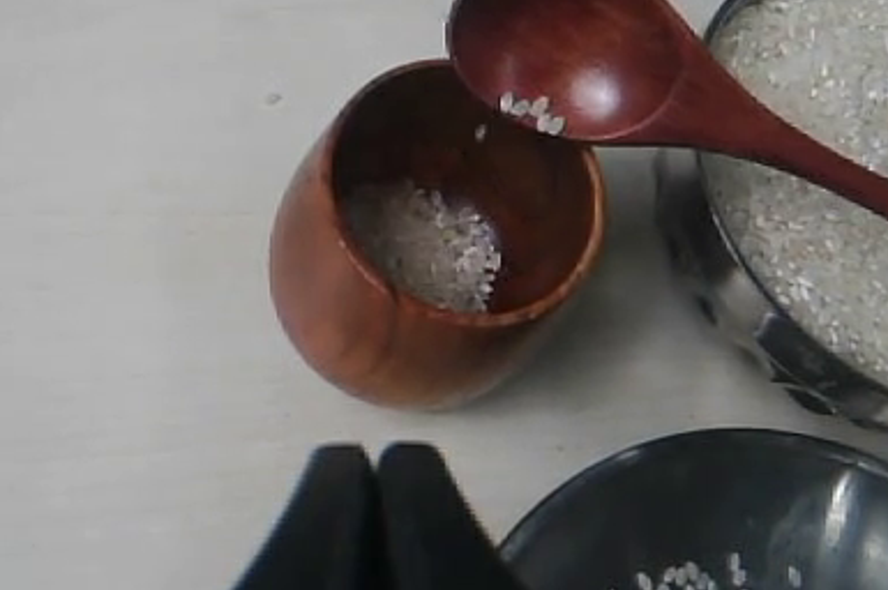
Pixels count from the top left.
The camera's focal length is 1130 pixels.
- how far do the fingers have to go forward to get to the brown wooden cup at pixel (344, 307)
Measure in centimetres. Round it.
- Close to 12cm.
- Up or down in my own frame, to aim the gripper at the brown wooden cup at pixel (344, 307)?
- Move the gripper down.
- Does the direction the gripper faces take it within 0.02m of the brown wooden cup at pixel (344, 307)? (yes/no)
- No
